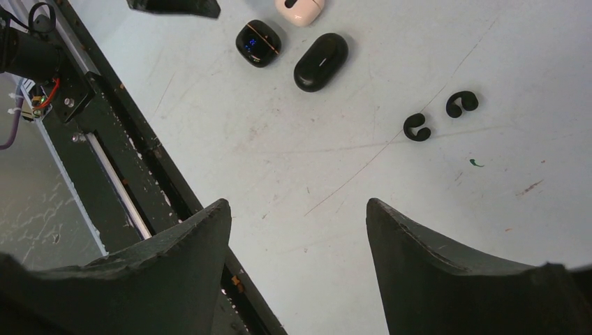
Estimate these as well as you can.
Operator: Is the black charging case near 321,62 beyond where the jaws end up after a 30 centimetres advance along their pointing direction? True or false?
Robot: False.
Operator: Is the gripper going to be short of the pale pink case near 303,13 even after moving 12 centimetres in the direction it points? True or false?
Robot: True.
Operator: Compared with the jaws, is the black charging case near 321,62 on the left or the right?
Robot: Right.
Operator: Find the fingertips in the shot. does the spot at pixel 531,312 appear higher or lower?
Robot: Lower.
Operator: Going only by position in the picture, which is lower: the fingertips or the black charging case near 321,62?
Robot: The fingertips.
